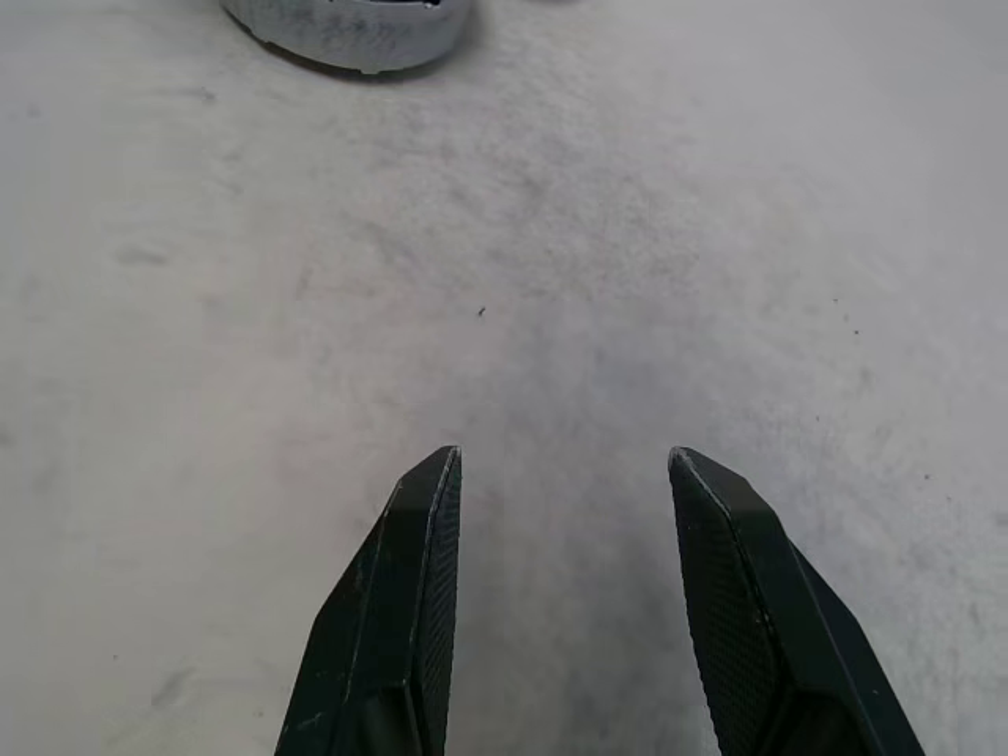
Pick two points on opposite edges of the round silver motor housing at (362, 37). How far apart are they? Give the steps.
Physical span: about 6.4 cm
Edges: (255, 37), (459, 37)
Span in pixels = 459 - 255 = 204 px
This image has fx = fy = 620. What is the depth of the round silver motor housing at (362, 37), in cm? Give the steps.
Distance = focal length * physical span / span in pixels = 620 * 6.4 / 204 = 19.5 cm
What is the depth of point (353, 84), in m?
0.194
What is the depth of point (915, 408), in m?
0.205
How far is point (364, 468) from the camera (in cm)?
13.5
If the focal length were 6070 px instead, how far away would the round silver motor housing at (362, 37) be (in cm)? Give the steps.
Distance = focal length * physical span / span in pixels = 6070 * 6.4 / 204 = 190.4 cm
